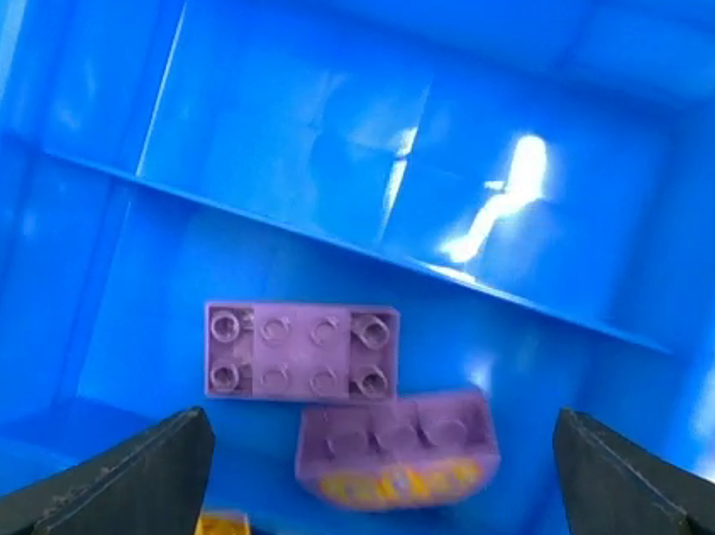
Input: Is my hand over to the right of the blue tray at pixel 532,144? Yes or no?
Output: No
Input: Given the purple lego at pixel 409,452, is the blue tray at pixel 532,144 left or right of it in the image?
Output: Right
Input: For moving the blue tray at pixel 532,144 to the purple lego at pixel 409,452, state the direction in the image: up or down.
Output: Down
